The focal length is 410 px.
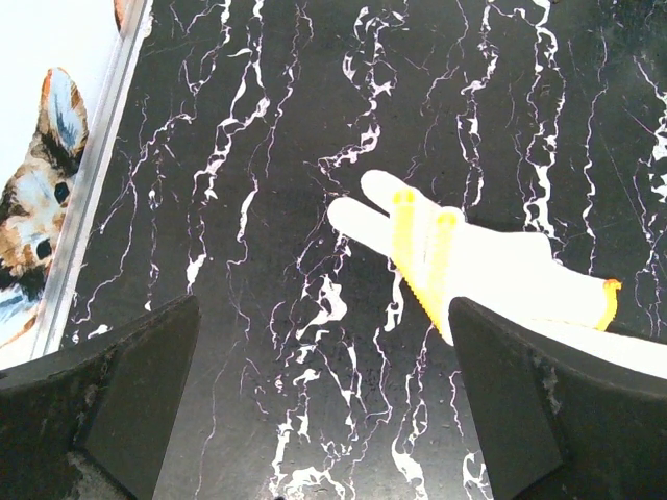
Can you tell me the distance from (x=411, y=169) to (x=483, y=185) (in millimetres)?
62

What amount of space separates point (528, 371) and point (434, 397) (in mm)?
250

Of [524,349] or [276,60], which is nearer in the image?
[524,349]

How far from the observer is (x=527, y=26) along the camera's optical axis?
368mm

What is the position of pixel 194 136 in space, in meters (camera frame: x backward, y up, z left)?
(-0.387, 0.111, 0.125)

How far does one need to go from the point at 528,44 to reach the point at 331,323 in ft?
1.004

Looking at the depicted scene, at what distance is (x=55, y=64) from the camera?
1.295ft

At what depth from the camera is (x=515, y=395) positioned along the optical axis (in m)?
0.098

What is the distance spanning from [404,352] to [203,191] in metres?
0.228

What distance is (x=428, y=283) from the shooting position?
316mm

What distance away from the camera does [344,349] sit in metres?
0.336

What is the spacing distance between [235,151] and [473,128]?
21.6 centimetres

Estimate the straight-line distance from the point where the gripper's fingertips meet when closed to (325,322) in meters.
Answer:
0.196

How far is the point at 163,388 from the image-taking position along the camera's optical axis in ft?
0.385

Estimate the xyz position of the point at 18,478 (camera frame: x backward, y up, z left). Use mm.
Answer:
(-67, -37, 51)

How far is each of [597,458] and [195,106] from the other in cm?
40.7

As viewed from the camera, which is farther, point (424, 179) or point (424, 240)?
point (424, 179)

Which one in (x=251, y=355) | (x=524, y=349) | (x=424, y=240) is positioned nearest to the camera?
(x=524, y=349)

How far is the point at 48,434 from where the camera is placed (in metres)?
0.070

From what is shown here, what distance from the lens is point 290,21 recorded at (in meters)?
0.398

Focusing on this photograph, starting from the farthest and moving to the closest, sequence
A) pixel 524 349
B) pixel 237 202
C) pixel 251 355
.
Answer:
pixel 237 202
pixel 251 355
pixel 524 349

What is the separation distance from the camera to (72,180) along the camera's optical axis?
441 millimetres

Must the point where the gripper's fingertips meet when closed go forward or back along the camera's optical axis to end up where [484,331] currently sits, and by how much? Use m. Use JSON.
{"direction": "back", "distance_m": 0.032}

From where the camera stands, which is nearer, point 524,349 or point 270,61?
point 524,349

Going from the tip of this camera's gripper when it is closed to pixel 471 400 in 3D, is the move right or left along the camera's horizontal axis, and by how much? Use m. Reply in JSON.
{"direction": "right", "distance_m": 0.046}

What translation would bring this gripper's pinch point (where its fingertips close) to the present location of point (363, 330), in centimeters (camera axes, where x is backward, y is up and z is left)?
(-18.8, -4.5, -3.2)

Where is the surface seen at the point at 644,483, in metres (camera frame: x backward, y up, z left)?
(-0.062, -0.035, -0.049)
